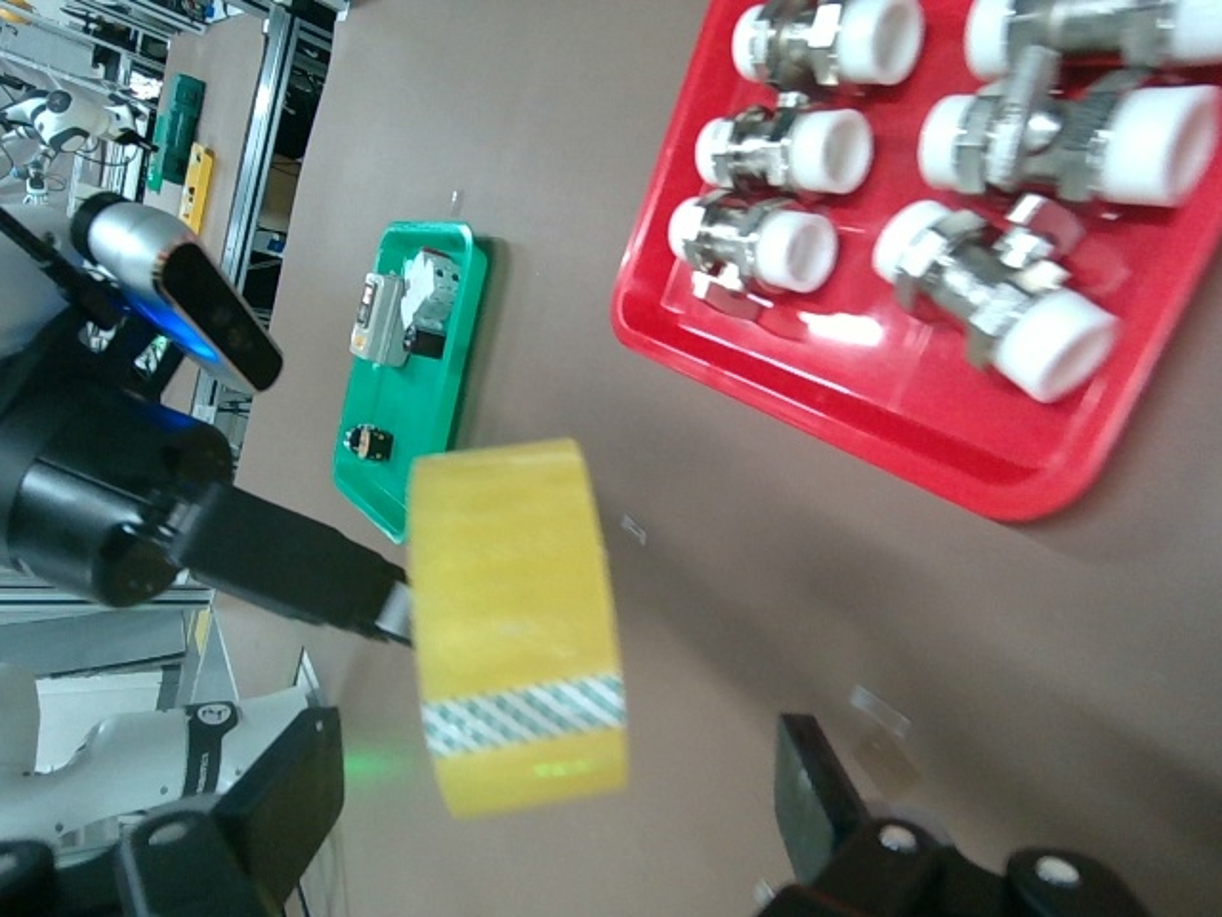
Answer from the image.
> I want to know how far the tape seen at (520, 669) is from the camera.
186mm
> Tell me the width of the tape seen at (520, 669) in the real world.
50mm
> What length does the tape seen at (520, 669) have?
98mm
